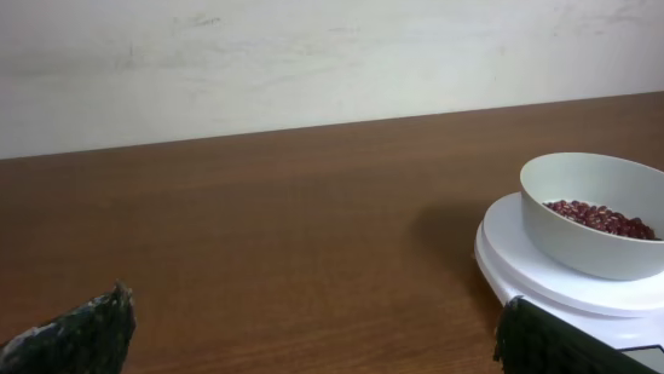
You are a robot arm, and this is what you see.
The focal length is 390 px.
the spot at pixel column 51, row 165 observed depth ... 0.543 metres
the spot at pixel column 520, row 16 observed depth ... 0.602 metres
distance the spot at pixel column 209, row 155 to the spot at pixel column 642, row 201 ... 0.487 metres
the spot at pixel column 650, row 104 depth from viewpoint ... 0.668 metres
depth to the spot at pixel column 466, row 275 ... 0.343 metres
